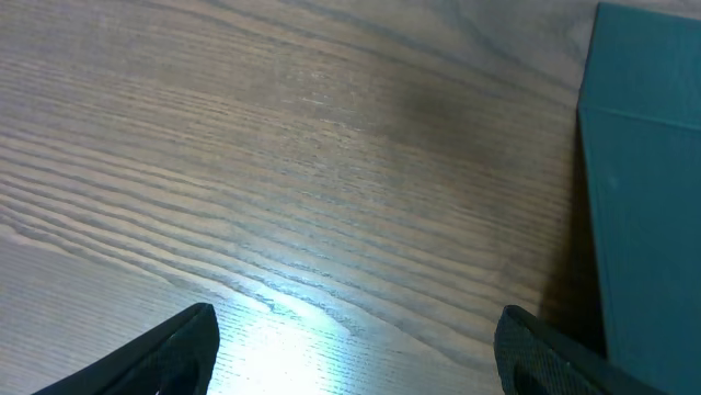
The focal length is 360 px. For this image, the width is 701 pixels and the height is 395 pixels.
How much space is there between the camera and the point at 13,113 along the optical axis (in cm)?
27.0

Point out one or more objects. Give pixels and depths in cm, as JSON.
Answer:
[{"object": "table", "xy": [274, 318], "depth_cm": 25.6}]

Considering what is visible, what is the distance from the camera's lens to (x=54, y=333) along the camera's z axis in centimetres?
26.2

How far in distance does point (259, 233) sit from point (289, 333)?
75 millimetres

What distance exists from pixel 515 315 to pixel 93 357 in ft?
0.996

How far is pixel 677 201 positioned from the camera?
244 millimetres

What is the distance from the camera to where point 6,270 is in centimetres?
26.5

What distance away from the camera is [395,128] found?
0.258 meters

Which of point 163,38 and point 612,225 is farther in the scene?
point 163,38

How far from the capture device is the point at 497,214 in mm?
252

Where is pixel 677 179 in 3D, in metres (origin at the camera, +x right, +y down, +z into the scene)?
(0.226, -0.013, 0.246)

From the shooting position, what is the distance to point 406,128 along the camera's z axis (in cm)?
25.7

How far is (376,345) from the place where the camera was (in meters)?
0.252

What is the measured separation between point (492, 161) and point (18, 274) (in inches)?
14.23

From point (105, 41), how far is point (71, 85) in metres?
0.042

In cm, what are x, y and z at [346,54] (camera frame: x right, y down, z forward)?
(-0.5, -10.6, 26.2)
